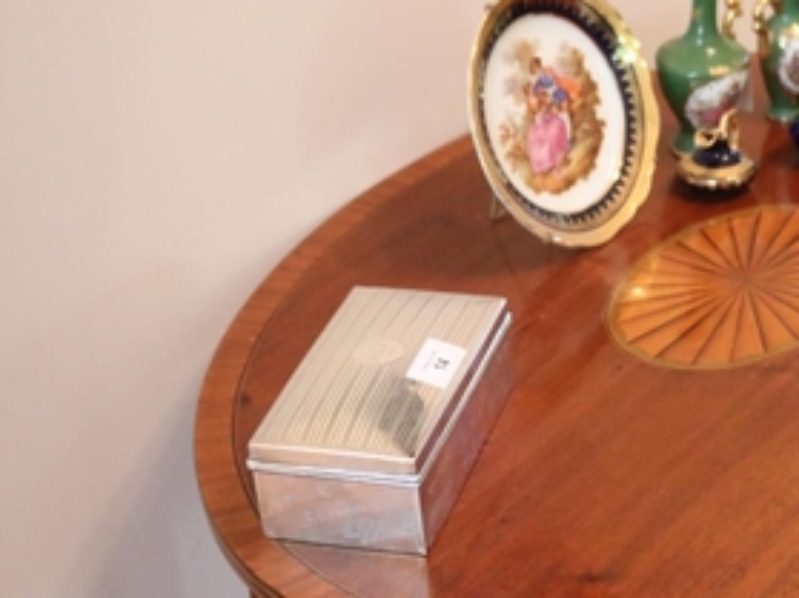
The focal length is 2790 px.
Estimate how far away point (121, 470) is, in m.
1.46
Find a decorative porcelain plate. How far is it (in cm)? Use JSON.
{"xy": [562, 110], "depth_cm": 149.9}
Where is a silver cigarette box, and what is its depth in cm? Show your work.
Pixel: (382, 419)
Edge pixels: (290, 536), (482, 296)
Span in pixels = √((482 - 290)² + (536 - 296)²) = 307 px
Real span ≈ 14.6 cm
Distance from the camera = focal length · real span / span in pixels = 2790 · 14.6 / 307 = 132.7 cm
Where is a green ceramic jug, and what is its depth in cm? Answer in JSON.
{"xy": [705, 47], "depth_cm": 155.4}
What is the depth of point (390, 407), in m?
1.32
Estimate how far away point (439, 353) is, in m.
1.36
